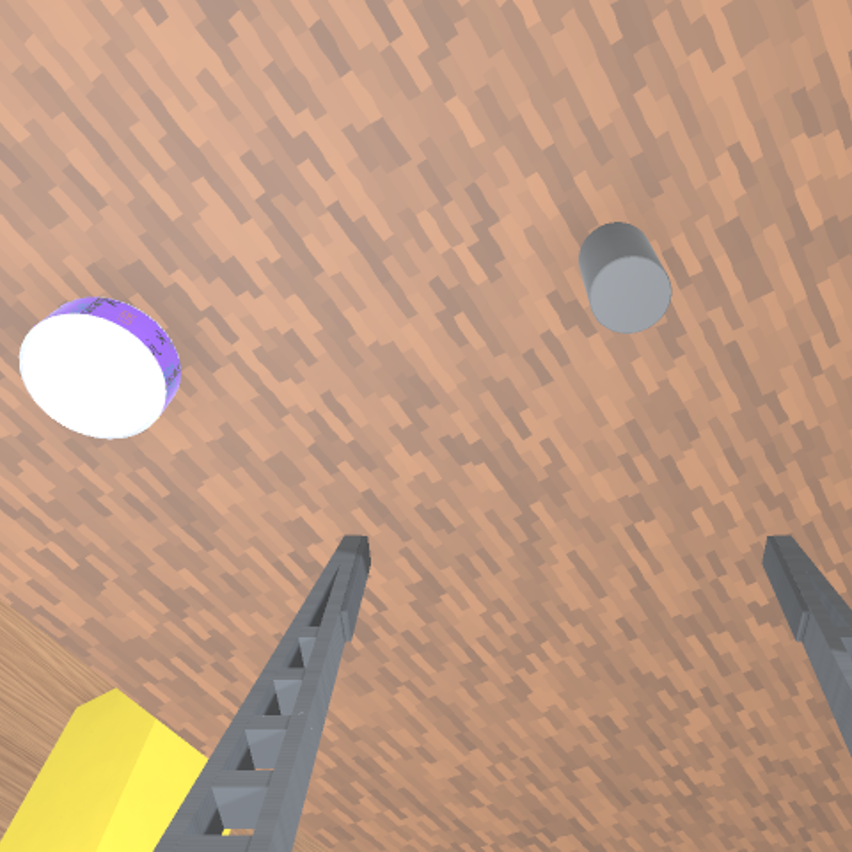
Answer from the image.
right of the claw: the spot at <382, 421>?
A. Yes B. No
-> B
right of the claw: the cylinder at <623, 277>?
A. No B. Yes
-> B
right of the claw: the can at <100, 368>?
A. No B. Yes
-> A
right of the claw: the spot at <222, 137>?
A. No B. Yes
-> A
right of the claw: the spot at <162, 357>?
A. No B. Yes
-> A
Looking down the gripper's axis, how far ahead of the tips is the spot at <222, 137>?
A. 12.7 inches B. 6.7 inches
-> A
